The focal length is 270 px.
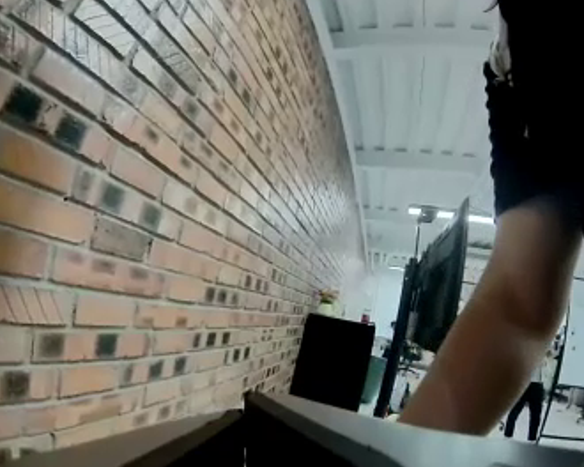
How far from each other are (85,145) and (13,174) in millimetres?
115

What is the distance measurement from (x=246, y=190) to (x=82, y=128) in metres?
0.502

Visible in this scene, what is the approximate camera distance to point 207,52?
54.9cm

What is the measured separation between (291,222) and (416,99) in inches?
75.85

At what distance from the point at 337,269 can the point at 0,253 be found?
8.026 ft

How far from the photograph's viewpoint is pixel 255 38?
2.426 feet

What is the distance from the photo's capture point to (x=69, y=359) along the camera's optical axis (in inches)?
11.53

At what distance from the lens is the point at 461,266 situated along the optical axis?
109.2cm

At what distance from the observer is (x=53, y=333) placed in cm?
27.2

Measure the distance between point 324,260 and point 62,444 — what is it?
178.9 centimetres

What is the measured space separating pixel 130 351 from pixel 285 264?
0.802 meters

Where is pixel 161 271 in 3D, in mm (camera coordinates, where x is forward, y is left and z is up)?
(482, 256, -72)

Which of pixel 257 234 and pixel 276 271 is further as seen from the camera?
pixel 276 271

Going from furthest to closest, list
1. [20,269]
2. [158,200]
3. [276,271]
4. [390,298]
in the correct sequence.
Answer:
[390,298] → [276,271] → [158,200] → [20,269]

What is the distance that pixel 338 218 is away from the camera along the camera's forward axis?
89.24 inches

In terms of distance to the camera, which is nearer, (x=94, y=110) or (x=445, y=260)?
(x=94, y=110)

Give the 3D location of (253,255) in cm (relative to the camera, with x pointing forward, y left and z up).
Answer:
(86.1, 12.3, -7.1)

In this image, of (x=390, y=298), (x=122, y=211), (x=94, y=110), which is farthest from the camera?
(x=390, y=298)

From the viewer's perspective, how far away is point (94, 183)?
1.103 ft

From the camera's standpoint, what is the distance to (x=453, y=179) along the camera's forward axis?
10.455 feet

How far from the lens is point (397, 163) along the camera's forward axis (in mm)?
3049

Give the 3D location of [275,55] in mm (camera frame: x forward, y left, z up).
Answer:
(874, 42, 632)

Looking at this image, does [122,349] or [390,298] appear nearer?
[122,349]
